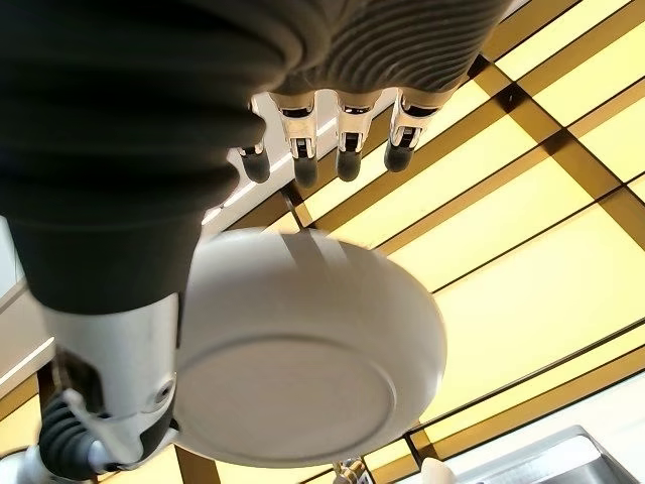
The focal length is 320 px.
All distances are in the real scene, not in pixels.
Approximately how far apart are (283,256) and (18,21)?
0.125 meters

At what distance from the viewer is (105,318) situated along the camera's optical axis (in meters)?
0.072

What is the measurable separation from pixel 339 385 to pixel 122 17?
0.632 feet

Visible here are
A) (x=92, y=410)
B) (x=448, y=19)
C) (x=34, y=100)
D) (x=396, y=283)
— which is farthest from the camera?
(x=396, y=283)

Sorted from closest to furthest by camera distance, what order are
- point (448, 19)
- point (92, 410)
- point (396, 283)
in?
point (448, 19) < point (92, 410) < point (396, 283)

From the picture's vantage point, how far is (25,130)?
0.046 m

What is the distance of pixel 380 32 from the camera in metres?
0.068

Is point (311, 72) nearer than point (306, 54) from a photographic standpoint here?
No

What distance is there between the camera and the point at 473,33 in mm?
70

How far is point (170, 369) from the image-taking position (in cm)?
10.3

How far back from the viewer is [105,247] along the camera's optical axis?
61mm

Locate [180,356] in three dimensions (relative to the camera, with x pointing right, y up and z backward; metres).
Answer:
(-0.066, -0.052, -0.167)

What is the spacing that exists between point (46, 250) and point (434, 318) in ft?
0.605

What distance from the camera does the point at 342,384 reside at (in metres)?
0.193

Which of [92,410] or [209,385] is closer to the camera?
[92,410]

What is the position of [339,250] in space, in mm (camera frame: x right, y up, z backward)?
(16, 3, -161)

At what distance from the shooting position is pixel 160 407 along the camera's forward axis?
0.113 metres

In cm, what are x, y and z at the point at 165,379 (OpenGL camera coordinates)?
(-4.5, -3.9, -10.3)

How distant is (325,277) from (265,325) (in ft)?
0.124

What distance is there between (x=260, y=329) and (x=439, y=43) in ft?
0.433

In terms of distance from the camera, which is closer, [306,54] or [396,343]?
[306,54]

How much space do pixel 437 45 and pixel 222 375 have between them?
0.575 feet

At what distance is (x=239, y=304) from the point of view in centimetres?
15.5
